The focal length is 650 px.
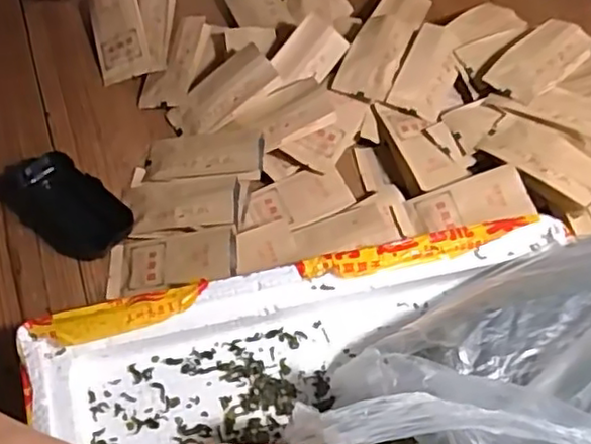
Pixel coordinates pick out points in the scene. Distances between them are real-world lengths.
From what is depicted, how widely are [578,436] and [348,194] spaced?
29.7 centimetres

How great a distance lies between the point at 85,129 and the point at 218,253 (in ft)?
0.654

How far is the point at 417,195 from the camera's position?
1.996 ft

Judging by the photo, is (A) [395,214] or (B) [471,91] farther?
(B) [471,91]

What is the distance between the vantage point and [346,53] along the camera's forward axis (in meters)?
0.664

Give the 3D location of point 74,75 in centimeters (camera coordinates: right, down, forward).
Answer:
(-22.9, -15.1, 66.4)

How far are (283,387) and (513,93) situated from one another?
1.186 ft

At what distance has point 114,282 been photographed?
0.541m

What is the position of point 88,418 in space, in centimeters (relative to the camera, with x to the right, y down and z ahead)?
(-15.1, 14.2, 45.3)

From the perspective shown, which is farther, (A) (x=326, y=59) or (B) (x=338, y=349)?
(A) (x=326, y=59)

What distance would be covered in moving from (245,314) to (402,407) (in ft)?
0.523

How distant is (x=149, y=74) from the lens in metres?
0.658

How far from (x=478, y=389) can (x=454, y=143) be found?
0.942 ft

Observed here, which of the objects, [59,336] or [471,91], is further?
[471,91]

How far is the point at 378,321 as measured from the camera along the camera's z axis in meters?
0.541

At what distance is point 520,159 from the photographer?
1.968 feet

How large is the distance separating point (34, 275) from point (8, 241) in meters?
0.042

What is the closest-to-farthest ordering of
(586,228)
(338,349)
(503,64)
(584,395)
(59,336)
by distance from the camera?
(584,395) < (59,336) < (338,349) < (586,228) < (503,64)

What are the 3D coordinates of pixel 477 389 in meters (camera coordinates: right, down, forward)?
(0.113, 0.105, 0.412)

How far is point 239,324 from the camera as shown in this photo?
506 mm

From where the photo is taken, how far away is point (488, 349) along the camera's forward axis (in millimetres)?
458

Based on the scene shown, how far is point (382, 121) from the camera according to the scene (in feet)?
2.127

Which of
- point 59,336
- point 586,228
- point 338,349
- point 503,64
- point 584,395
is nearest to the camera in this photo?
point 584,395
